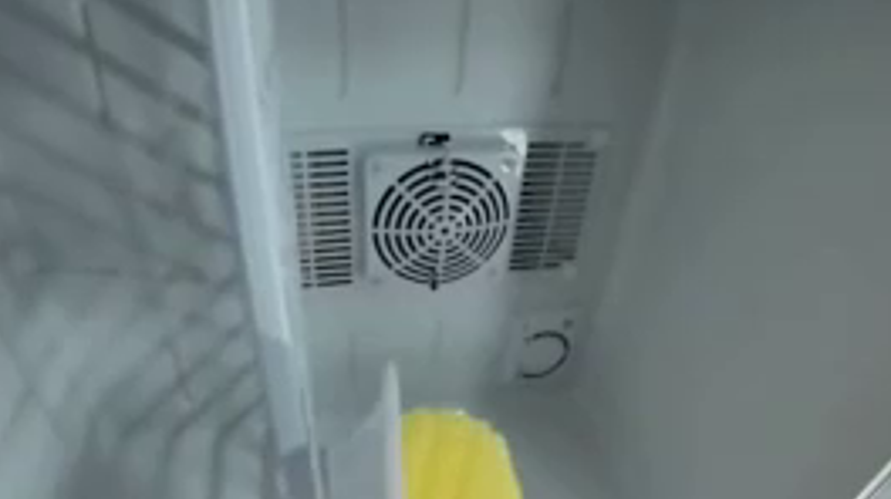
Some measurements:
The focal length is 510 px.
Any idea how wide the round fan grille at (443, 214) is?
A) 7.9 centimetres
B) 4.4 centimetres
A)
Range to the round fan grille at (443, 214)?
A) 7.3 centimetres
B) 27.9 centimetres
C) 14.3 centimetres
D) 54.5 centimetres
B)
